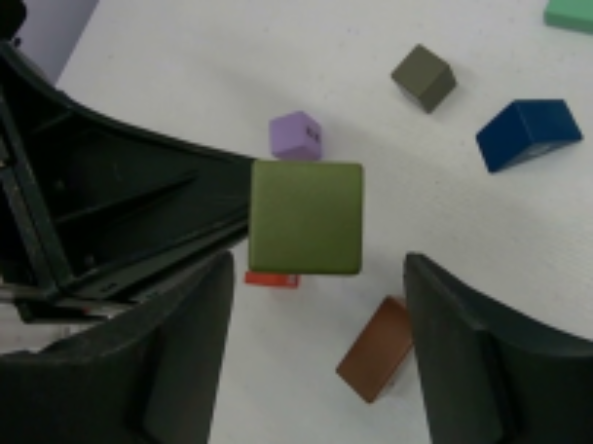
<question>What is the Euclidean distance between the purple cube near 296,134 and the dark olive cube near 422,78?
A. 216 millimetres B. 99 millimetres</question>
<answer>B</answer>
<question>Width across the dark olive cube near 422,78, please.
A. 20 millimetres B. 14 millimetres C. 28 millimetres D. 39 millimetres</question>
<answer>D</answer>
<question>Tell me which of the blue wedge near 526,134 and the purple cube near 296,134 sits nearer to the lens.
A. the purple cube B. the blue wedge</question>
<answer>B</answer>
